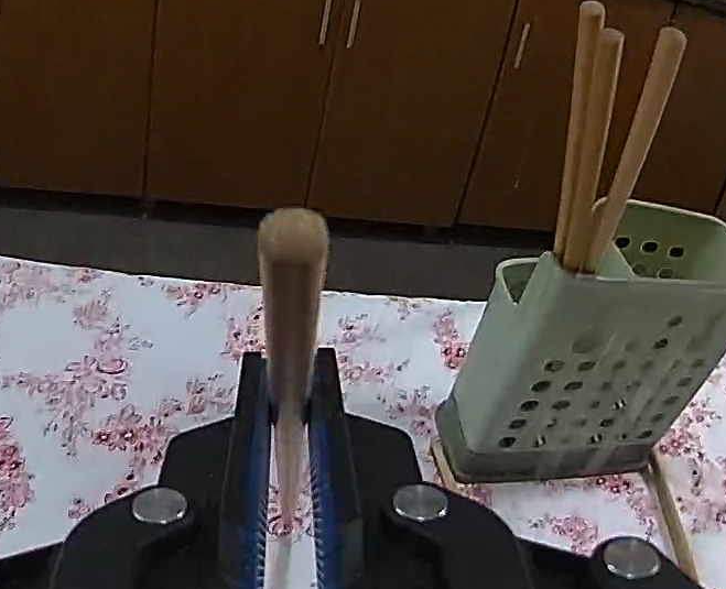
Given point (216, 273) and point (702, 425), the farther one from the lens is point (216, 273).
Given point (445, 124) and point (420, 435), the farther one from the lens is point (445, 124).
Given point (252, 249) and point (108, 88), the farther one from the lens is point (252, 249).
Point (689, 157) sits 1.67 metres from the camera.
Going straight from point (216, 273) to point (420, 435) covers 1.14 metres.
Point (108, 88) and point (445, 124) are 0.76 metres apart.
